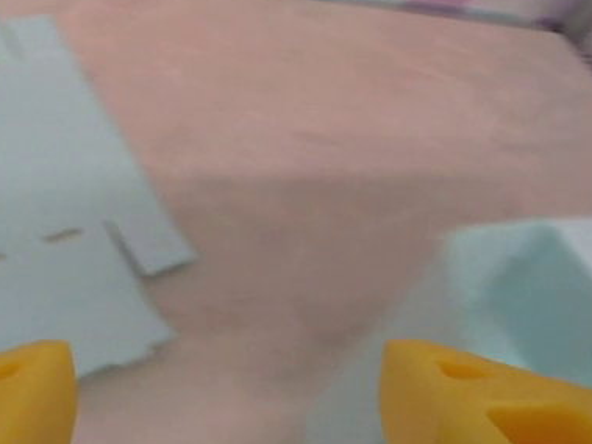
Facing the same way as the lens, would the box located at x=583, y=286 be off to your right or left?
Right.

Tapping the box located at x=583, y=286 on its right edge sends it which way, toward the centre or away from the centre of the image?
Toward the centre.

